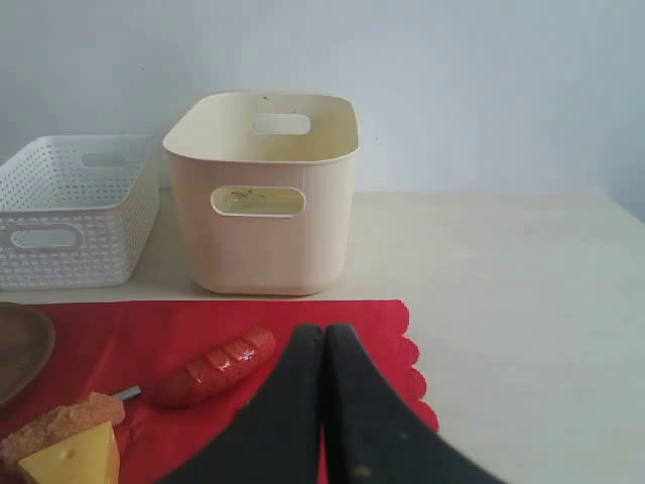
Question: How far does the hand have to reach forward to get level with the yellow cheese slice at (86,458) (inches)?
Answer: 4.7 in

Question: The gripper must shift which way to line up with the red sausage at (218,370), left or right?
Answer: left

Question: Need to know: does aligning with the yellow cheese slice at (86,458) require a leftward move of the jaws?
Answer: yes

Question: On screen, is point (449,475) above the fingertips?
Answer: no

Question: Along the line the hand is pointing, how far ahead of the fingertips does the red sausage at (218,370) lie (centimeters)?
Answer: 19.7 cm

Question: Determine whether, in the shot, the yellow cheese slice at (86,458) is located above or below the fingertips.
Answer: below

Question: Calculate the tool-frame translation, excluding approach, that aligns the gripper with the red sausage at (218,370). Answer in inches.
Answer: 2.9 in left, 5.9 in down

